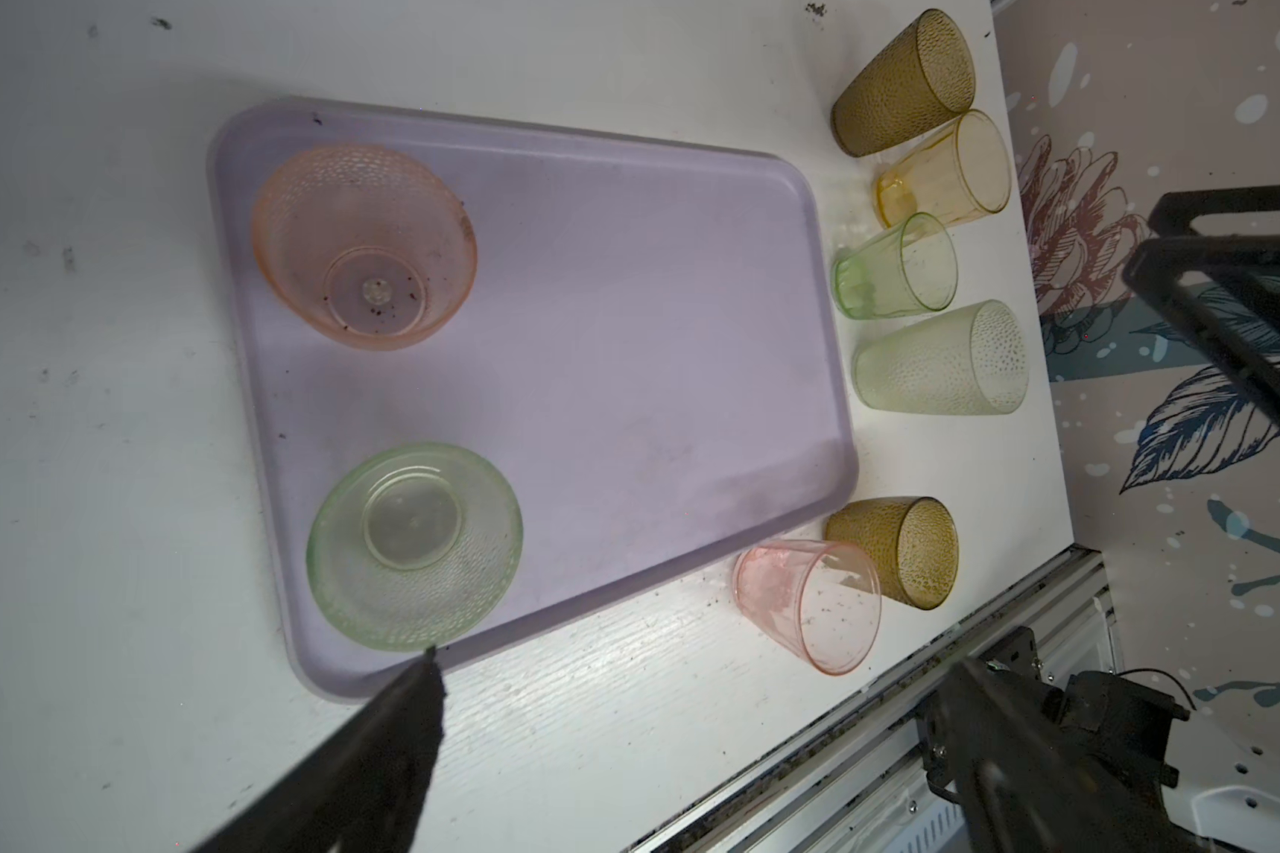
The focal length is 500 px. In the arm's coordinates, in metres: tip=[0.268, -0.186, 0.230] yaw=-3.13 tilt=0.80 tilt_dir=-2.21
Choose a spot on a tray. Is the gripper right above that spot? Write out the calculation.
Tray: at (632, 363)
Going straight down, the gripper lands at: (510, 568)
Offset right in the picture ≈ 0.090 m
Offset up in the picture ≈ 0.103 m
Picture right, in the arm's axes = (cos(yaw), sin(yaw)) = (cos(-3.13), sin(-3.13)) = (-1.000, -0.012)
Picture up, in the arm's axes = (-sin(yaw), cos(yaw)) = (0.012, -1.000)
Move = offset right × picture right + offset up × picture up = 0.090 × (-1.000, -0.012) + 0.103 × (0.012, -1.000) = (-0.089, -0.104) m
Target = tip + move = (0.268, -0.186) + (-0.089, -0.104) = (0.179, -0.290) m
Distance to move = √((-0.089)² + (-0.104)²) = 0.137 m
Lined up (within 0.02 m)? 0.137 ≥ 0.02, so no
